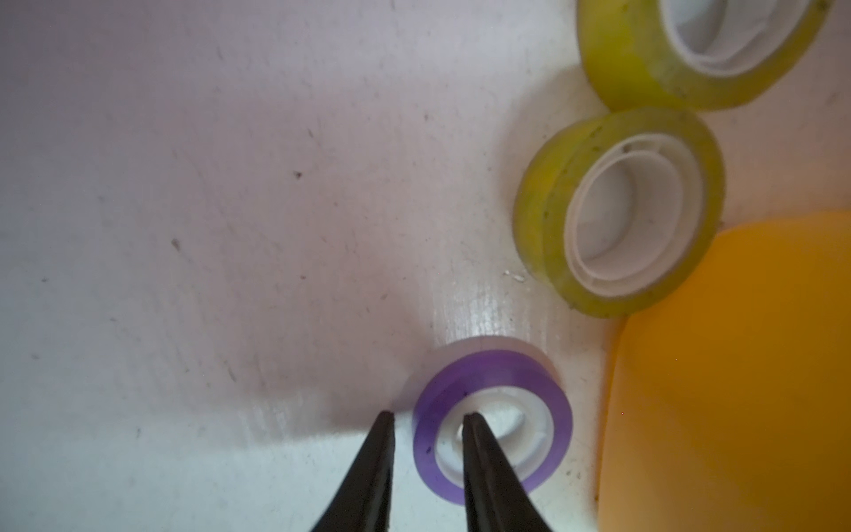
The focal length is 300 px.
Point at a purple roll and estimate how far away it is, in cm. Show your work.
Location: (494, 383)
Edge pixels: (413, 438), (570, 409)
Size in pixels = sqrt((570 - 413)^2 + (438 - 409)^2) = 160 px
True size: about 5.2 cm
Distance from the camera = focal length * true size / size in pixels = 300 * 5.2 / 160 = 9.8 cm
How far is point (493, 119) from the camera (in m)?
0.076
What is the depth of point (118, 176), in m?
0.070
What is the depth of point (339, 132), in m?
0.073
